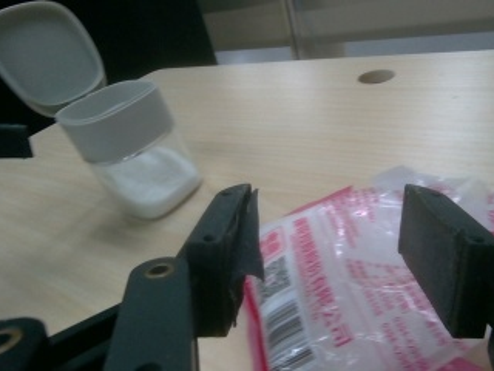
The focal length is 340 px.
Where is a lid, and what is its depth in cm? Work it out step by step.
Pixel: (36, 42)
Opposite edges: (1, 77), (83, 28)
Span in pixels = √((83 - 1)² + (77 - 28)²) = 96 px
True span ≈ 7.8 cm
Depth = focal length · true span / span in pixels = 340 · 7.8 / 96 = 27.6 cm
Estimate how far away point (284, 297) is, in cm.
15.6
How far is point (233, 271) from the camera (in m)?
0.080
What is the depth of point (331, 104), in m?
0.422
